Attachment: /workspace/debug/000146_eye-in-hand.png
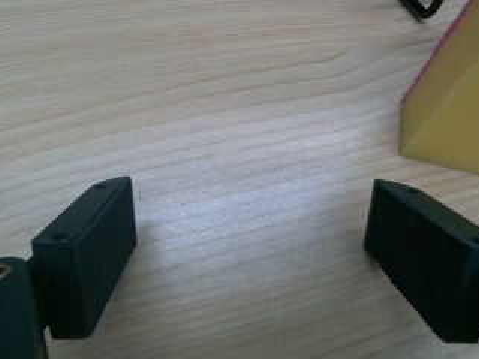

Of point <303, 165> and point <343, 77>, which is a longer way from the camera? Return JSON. {"estimate": "point <343, 77>"}
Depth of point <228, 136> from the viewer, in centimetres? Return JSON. {"estimate_cm": 12.5}
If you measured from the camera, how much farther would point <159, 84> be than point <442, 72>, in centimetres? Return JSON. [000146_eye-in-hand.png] {"estimate_cm": 2.8}
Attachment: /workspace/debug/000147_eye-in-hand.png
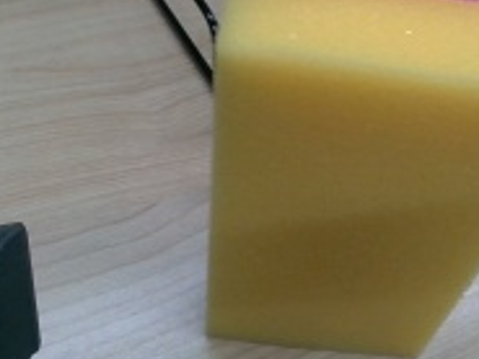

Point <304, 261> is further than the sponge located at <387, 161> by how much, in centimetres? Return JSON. {"estimate_cm": 2.9}
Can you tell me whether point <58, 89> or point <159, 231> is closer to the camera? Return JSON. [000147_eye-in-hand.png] {"estimate": "point <159, 231>"}
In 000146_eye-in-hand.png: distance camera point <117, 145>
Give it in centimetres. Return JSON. {"estimate_cm": 11.9}
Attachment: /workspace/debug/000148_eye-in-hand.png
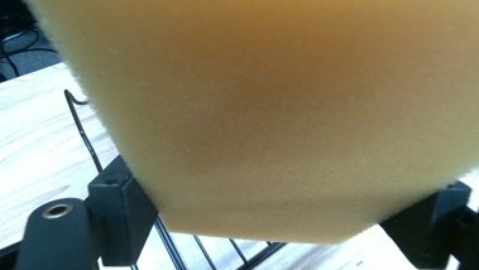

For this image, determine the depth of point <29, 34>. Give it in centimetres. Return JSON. {"estimate_cm": 152.7}
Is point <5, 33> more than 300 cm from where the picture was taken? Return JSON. {"estimate": false}
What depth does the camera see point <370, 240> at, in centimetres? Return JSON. {"estimate_cm": 20.3}
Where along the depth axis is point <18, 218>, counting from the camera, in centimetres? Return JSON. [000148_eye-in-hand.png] {"estimate_cm": 21.3}
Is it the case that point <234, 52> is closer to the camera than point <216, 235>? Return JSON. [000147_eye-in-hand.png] {"estimate": true}
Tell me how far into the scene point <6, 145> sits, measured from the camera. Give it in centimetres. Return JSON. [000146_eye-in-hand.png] {"estimate_cm": 11.6}
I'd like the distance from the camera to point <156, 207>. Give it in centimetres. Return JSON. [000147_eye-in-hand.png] {"estimate_cm": 21.2}
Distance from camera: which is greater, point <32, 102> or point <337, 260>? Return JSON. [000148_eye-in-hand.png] {"estimate": "point <32, 102>"}
